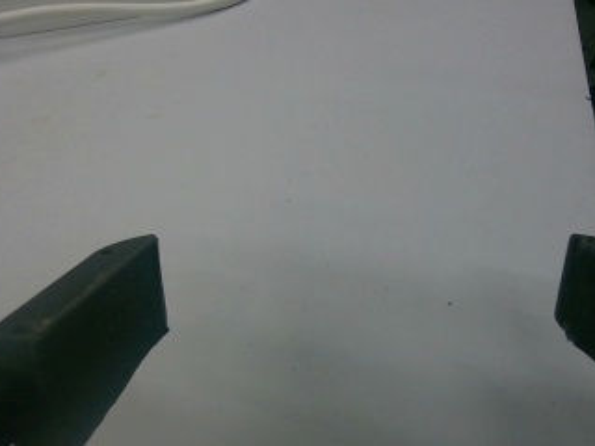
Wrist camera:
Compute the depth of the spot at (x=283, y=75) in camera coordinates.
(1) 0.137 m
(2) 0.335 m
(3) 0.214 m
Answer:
3
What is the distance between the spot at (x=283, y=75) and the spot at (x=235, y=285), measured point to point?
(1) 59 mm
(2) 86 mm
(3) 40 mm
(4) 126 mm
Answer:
4
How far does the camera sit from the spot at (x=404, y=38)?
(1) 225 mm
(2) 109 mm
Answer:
1
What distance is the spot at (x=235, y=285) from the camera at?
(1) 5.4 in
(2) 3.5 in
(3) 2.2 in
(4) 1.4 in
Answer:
1
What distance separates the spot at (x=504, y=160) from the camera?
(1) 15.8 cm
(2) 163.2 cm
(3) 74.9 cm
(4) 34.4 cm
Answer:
1
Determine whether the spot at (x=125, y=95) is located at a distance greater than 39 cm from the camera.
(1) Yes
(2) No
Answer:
2
